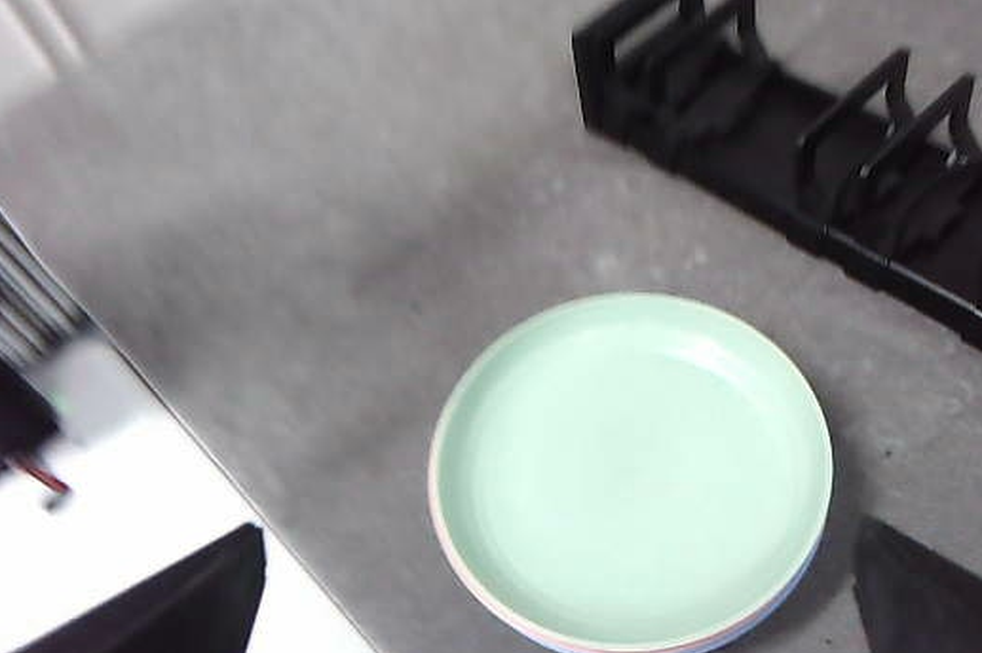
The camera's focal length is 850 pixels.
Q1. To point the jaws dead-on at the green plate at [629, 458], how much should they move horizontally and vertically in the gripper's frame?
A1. Right: 1.5 inches; down: 6.0 inches.

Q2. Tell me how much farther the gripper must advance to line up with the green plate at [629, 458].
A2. 11.9 inches.

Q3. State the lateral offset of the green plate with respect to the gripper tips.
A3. Right: 1.5 inches.

